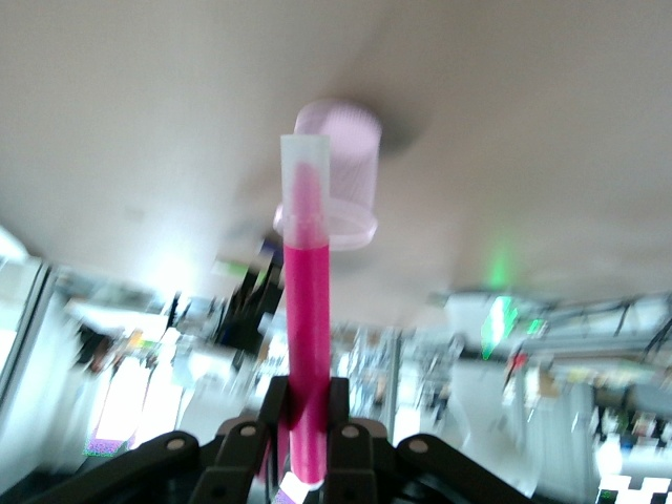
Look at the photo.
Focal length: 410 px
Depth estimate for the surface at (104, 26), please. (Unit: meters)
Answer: Around 0.286 m
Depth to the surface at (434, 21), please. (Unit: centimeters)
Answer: Around 25.2 cm
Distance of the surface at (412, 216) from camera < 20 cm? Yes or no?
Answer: No
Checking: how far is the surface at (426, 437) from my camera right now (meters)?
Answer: Around 0.111 m
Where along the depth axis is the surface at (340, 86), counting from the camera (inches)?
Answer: Around 12.5 in
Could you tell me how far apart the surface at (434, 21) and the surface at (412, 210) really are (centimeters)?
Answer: Around 28.4 cm
